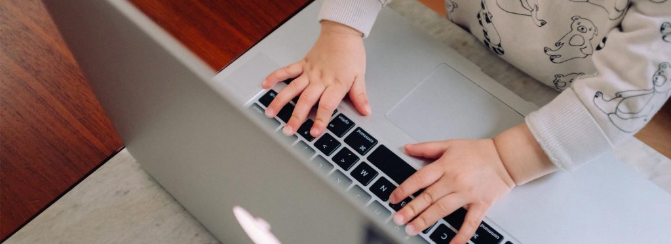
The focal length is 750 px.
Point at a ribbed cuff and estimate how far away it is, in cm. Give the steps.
Location: (567, 131)
Opposite edges: (541, 107), (595, 157)
Span in pixels = sqrt((595 - 541)**2 + (157 - 107)**2) = 74 px
Actual span ~ 5.5 cm
Distance from the camera = focal length * actual span / span in pixels = 750 * 5.5 / 74 = 55.7 cm
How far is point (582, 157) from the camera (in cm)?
54.9
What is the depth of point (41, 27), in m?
0.710
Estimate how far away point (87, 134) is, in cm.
65.6
